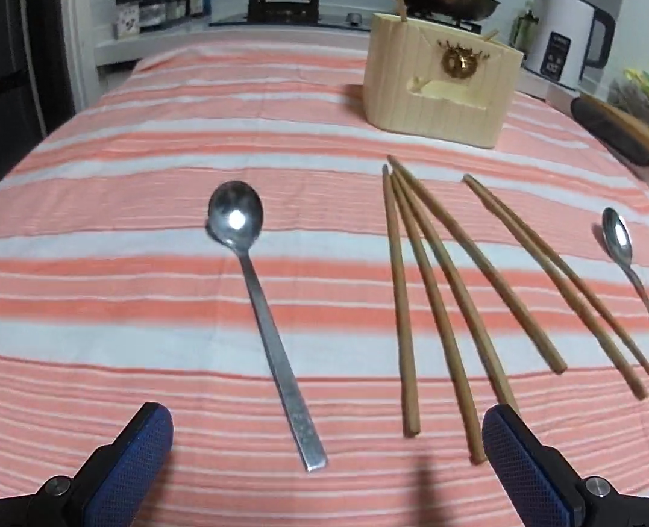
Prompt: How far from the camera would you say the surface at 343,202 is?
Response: ~26.8 centimeters

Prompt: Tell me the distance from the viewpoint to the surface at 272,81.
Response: ~49.8 centimeters

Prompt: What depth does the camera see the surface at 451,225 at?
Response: ~25.5 centimeters

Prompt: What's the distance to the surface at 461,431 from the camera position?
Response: ~14.4 centimeters

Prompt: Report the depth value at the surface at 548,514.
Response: ~5.9 centimeters

